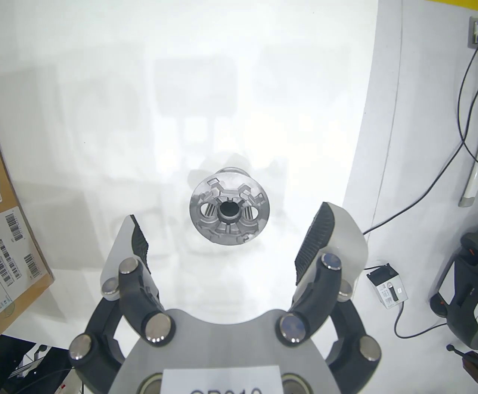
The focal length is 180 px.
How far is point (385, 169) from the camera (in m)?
0.728
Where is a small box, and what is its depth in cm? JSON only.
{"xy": [385, 279], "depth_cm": 84.7}
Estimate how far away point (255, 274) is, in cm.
22.8
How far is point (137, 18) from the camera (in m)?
0.136
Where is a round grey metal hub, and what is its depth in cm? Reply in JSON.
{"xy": [221, 194], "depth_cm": 12.7}
